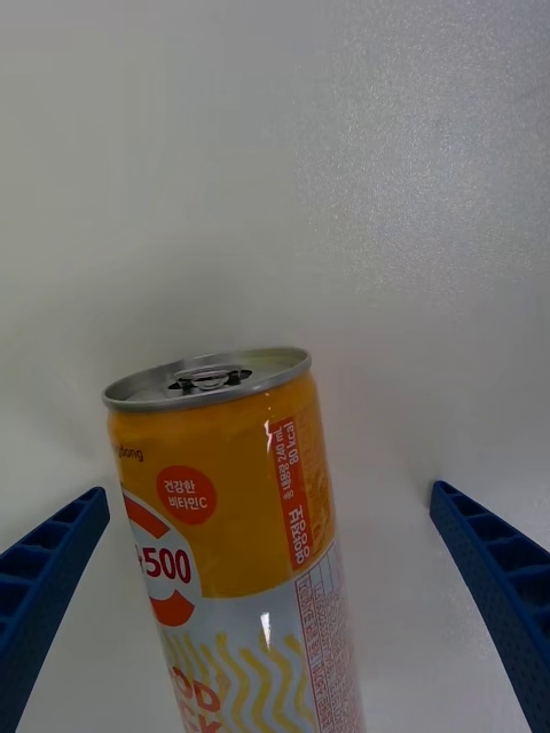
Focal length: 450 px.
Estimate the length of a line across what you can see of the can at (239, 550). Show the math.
True span ≈ 4.9 cm
Opposite edges: (141, 566), (335, 536)
Apparent span = √((335 − 141)² + (566 − 536)²) = 196 px
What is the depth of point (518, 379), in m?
0.13
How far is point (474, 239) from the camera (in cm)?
12.0
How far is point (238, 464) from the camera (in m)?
0.09
